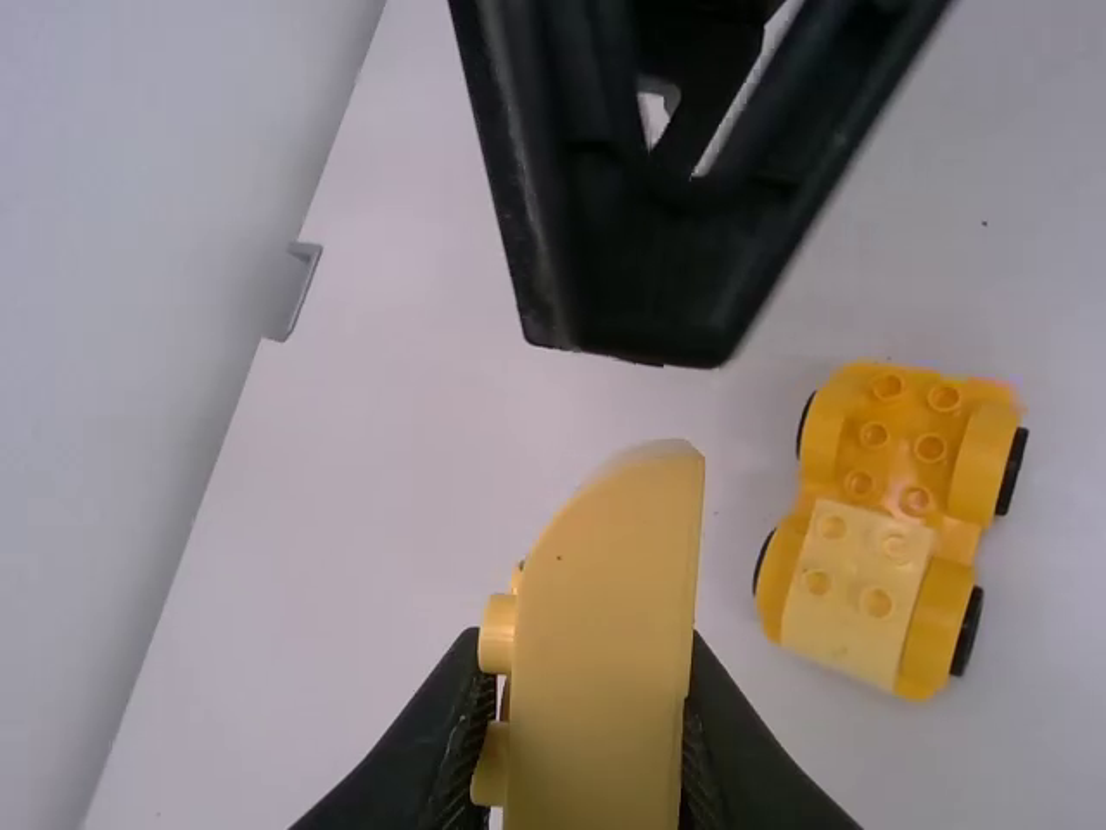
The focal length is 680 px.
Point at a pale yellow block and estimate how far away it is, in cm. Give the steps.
Position in the image: (861, 562)
Endpoints: (833, 667), (876, 514)
Span in pixels = sqrt((876 - 833)^2 + (667 - 514)^2) = 159 px
Real span ≈ 4.6 cm
Distance from the camera = focal length * real span / span in pixels = 680 * 4.6 / 159 = 19.7 cm
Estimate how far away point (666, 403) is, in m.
0.27
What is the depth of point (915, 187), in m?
0.24
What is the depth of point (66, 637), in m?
0.40
